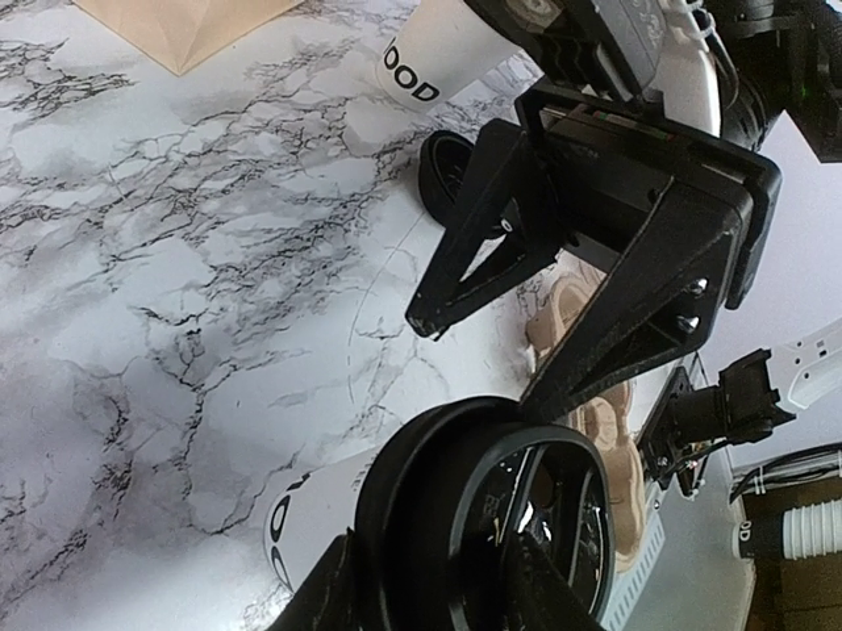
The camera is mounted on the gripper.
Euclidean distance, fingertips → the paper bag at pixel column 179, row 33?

26.3 cm.

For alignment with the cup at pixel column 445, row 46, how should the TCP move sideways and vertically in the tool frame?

0.9 cm to the right, 15.0 cm up.

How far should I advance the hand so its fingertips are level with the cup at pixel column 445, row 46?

25.8 cm.

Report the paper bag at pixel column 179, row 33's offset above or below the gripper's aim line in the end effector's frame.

15.5 cm up.

